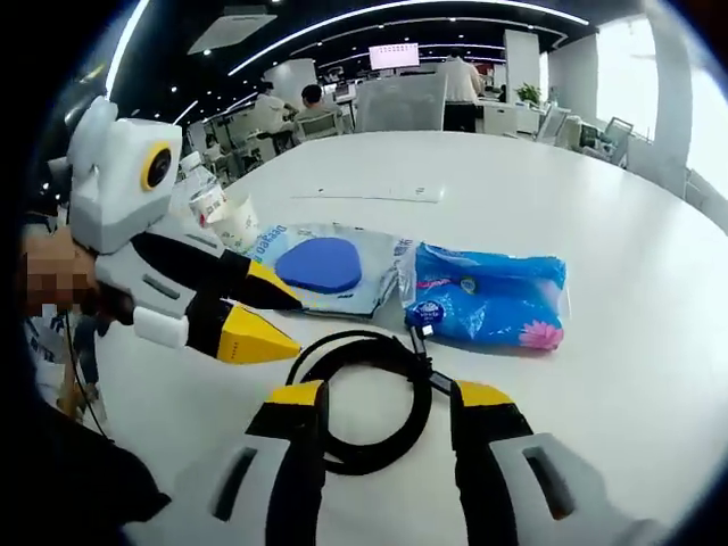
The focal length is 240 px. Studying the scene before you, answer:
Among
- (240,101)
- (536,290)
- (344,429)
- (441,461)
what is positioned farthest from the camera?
(240,101)

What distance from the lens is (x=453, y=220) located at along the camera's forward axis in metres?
0.314

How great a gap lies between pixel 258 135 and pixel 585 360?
433.1 cm

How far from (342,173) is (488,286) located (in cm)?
44.5

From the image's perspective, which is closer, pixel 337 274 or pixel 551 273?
pixel 551 273

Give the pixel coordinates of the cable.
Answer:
[364,341]

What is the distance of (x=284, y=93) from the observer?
3.414 m

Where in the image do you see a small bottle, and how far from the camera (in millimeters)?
[205, 199], 263 millimeters

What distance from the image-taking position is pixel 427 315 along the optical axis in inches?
7.29

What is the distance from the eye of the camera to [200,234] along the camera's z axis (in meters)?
0.132

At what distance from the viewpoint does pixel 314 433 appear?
0.244 ft

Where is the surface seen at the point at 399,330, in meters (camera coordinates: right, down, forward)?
(0.013, 0.044, 0.204)

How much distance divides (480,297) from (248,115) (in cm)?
536.1

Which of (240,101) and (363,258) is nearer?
(363,258)

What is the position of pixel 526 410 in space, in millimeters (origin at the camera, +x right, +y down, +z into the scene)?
(104, 97, 136)

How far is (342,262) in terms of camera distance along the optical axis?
25.6cm

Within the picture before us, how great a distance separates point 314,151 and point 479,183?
2.071 feet

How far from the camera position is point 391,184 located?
42.2cm

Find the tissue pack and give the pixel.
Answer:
[495,298]

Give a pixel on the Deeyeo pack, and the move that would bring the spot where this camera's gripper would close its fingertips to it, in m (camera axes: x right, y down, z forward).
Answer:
[324,264], offset (-0.076, -0.071, 0.130)

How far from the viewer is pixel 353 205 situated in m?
0.383
